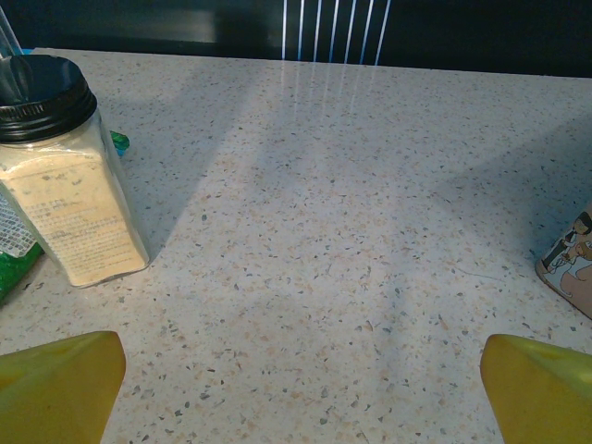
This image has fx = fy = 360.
Between point <505, 353> and point <522, 153>, what's the distance, in cm? Leave out the unit. 28.2
For the log: distance between point <454, 195> and point <334, 155>, in cm? Leave out the unit. 9.5
What distance is there between point <141, 314> and point <319, 17>, in cm? Leave out the unit. 36.1
Give me the range from the camera to point <460, 129>. [cm] Leave out the unit. 32.7
What is the depth value of point <141, 314>, in cm? Leave out the unit. 18.5
